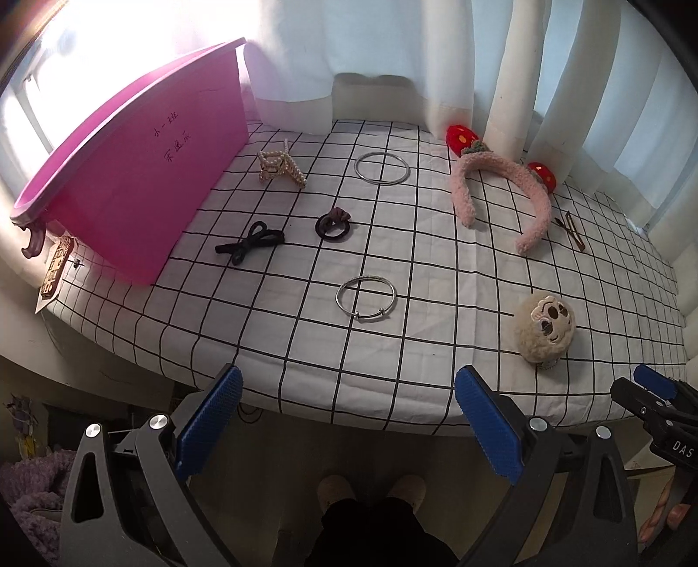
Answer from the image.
**Give me the depth of the checked cloth at column 436, row 358. (in inches) Round it. Tell me briefly.**
Maybe 9 inches.

**Compare the depth of pixel column 282, row 139 and pixel column 535, row 262; which is closer to the camera? Answer in a sentence.**
That's pixel column 535, row 262.

**Out of pixel column 249, row 142 and pixel column 152, row 309, which is closer in? Answer in a sentence.**
That's pixel column 152, row 309.

**Could you estimate how far pixel column 165, row 121 is from the camera? (in inches) Round it. Answer in a sentence.**
I'd estimate 7 inches.

**the depth at pixel column 279, row 376? (in inches) Round it. Tell me briefly.**
Somewhere near 8 inches.

**Please report the distance between the lens and pixel column 525, row 293. (in inches) Round it. Tell me briefly.**
Estimated at 10 inches.

**I'm wondering how far the checked cloth at column 436, row 358 is from pixel column 249, row 142. (in inches) Round it. Tell me briefly.**
Roughly 17 inches in a straight line.

**how far is it pixel column 279, row 376 to pixel column 535, row 262
(in inches) Round it. Answer in a sentence.**
I get 12 inches.

